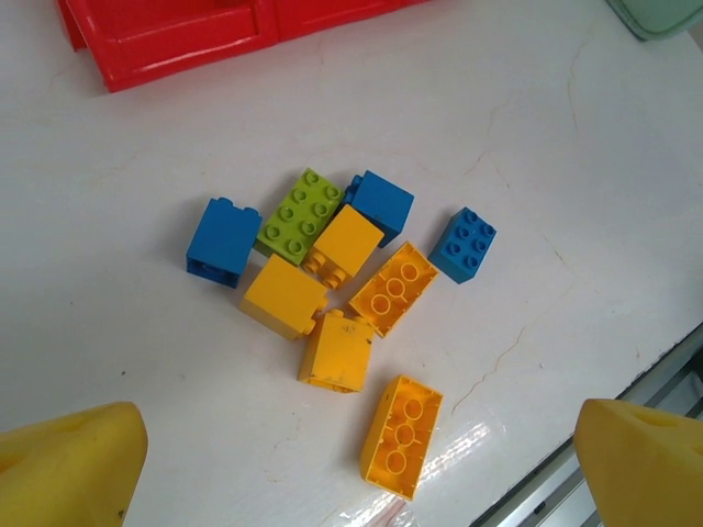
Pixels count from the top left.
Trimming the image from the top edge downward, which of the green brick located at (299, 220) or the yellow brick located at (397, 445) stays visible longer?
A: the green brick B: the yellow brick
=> B
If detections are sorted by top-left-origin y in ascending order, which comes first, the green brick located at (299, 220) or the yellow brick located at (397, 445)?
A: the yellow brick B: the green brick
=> B
